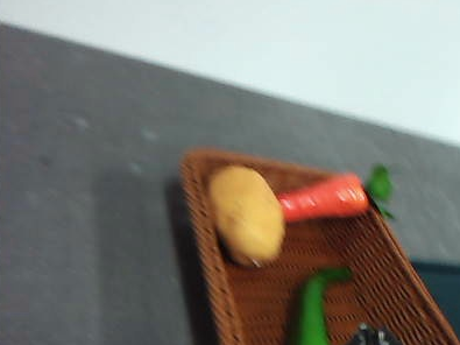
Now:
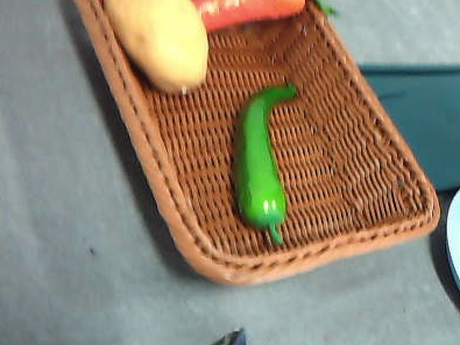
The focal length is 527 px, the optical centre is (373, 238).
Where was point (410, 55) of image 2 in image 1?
[452, 257]
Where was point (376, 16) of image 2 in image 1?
[423, 225]
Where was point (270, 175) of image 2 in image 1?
[320, 338]
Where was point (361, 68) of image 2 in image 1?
[410, 261]
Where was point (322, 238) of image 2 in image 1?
out of view
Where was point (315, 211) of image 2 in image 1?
out of view
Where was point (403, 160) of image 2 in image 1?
[446, 337]
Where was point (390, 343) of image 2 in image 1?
out of view
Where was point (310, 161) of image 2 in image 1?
hidden
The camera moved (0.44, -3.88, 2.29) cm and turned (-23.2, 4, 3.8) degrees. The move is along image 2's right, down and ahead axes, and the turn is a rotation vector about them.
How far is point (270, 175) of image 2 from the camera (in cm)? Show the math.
In image 1: (320, 338)
Lens distortion: small
Corrected for the turn = (320, 338) rotated by (23.2, -4, -3.8) degrees = (281, 126)
Shift in y = 126 - 175 = -49 px
Pixels from centre = 126 - 238 = -112 px
Depth = (focal length * move down - pixels from centre * move ahead) / shift = (527 * (-3.88) - (-112) * 2.29) / (-49) = (-2044.76 - (-256.48)) / (-49) = -1788.28 / (-49) = 36.5 cm
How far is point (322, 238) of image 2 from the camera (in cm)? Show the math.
In image 1: out of view, so can't triangulate
Estimated depth ≈ 39.4 cm
